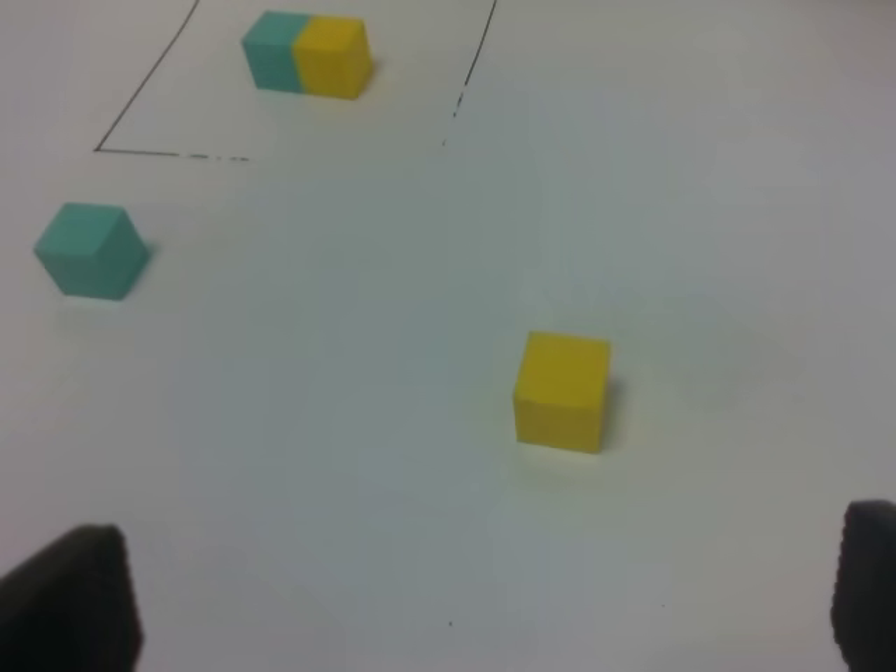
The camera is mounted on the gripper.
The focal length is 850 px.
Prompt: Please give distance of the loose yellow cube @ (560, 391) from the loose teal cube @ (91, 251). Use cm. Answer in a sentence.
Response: The actual distance between the loose yellow cube @ (560, 391) and the loose teal cube @ (91, 251) is close to 27 cm.

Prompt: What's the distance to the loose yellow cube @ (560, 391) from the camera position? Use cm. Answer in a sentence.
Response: From the viewpoint of this photo, the loose yellow cube @ (560, 391) is 39 cm away.

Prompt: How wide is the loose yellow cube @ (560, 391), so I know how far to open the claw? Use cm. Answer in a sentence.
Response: The physical width of the loose yellow cube @ (560, 391) comes out to 4 cm.

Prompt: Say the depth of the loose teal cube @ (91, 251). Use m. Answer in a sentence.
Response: The depth of the loose teal cube @ (91, 251) is 0.47 m.

